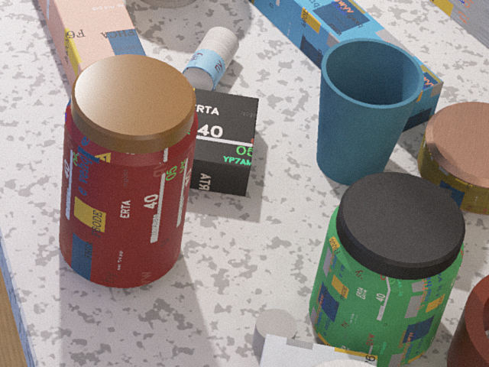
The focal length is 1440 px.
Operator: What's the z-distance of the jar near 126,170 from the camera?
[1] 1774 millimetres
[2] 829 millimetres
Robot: [2]
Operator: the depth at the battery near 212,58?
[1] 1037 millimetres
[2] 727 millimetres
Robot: [1]
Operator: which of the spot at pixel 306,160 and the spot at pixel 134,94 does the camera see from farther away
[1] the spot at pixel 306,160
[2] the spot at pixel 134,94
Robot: [1]
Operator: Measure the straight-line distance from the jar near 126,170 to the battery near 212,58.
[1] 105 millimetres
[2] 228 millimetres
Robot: [2]
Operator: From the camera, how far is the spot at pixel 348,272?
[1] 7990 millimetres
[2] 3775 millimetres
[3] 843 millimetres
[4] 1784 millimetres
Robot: [3]
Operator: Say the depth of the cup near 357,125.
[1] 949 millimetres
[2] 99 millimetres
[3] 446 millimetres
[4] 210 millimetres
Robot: [1]
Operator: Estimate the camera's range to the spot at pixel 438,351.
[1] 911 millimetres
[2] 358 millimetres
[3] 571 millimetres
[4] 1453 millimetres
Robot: [1]
